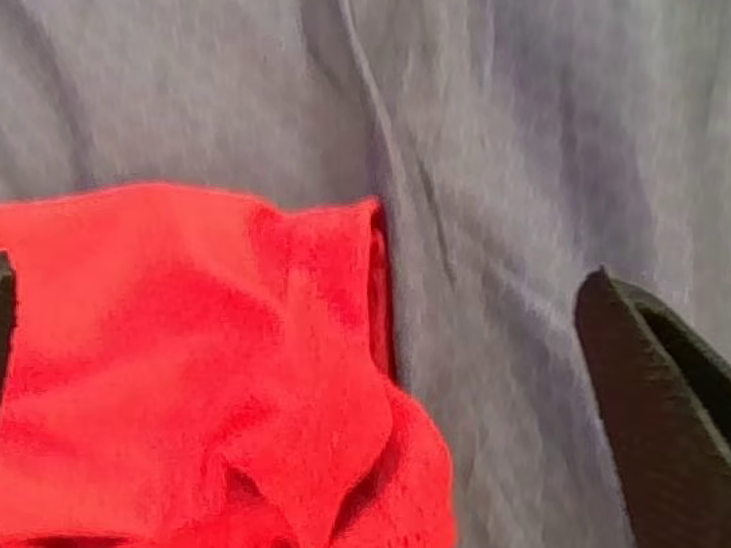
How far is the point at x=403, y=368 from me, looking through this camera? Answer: 22.7 cm.
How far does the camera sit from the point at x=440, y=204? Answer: 24.0 cm.
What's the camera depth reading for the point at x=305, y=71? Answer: 25.0 cm.
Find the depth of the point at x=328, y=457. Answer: 20.4 cm.
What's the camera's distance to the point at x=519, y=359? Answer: 22.8 cm.
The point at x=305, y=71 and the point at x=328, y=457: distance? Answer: 11.1 cm.
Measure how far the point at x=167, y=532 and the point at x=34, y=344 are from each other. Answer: 5.9 cm.
